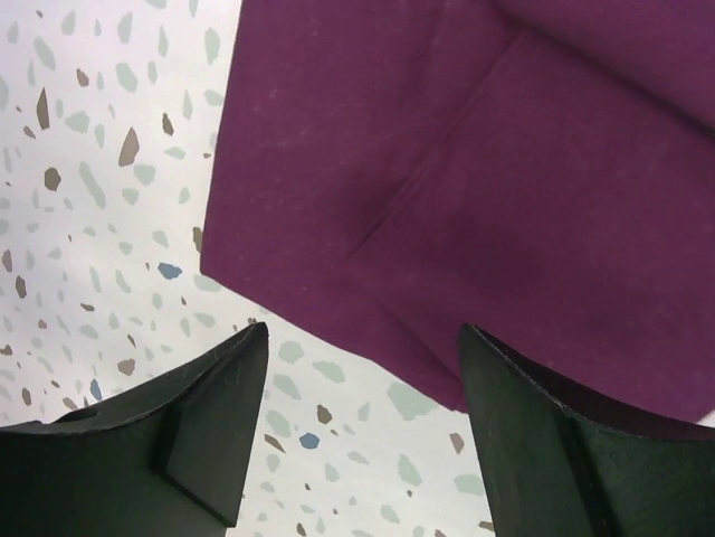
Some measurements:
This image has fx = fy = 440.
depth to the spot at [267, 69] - 0.200 metres.
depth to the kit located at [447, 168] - 0.180 metres.
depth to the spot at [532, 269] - 0.177 metres.
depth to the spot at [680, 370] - 0.174 metres.
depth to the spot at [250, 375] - 0.124 metres.
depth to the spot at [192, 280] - 0.282 metres.
